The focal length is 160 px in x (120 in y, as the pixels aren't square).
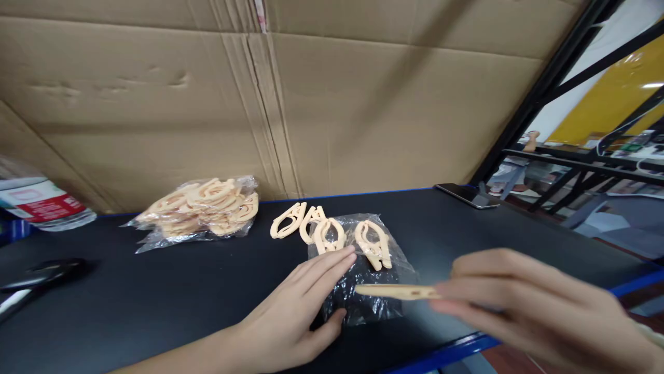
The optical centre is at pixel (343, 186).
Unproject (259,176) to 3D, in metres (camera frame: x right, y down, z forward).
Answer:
(-0.215, -0.033, 0.421)

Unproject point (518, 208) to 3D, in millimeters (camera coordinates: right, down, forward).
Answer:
(490, 82, 462)

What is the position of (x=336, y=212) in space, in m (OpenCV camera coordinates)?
(-0.030, 0.139, 0.671)

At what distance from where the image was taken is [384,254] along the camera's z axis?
0.903 feet

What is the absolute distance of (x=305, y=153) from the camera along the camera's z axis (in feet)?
1.28

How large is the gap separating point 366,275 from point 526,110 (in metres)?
0.64

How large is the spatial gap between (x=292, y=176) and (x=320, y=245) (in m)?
0.24

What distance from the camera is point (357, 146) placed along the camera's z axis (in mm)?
414

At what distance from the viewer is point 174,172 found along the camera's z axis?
1.224 ft

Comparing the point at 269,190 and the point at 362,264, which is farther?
the point at 269,190

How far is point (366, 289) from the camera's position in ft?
0.58

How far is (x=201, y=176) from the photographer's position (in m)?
0.39

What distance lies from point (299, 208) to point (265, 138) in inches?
8.85

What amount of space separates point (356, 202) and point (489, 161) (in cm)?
48.6

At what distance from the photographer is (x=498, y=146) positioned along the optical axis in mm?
504

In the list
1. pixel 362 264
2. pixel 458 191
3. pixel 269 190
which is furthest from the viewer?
pixel 458 191

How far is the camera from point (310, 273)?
191 mm

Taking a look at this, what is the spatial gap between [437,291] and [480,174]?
2.085 ft

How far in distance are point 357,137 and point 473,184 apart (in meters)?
0.50

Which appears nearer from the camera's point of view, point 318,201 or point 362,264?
point 362,264

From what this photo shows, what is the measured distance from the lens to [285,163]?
0.40m

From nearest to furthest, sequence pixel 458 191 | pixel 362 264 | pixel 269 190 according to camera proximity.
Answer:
pixel 362 264, pixel 269 190, pixel 458 191
